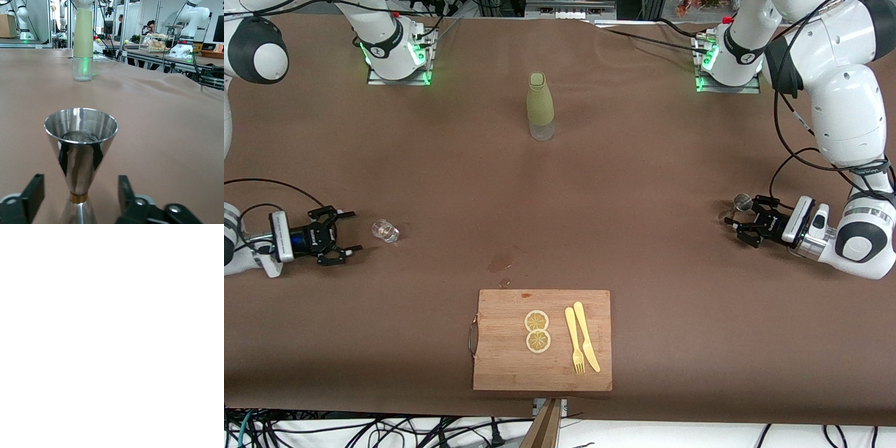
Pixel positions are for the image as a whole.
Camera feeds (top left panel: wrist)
Query: What distance lies between the steel jigger at x=80, y=154 and the tips of the gripper?
[A] 1.3 inches [B] 11.0 inches [C] 2.6 inches [D] 5.4 inches
Result: C
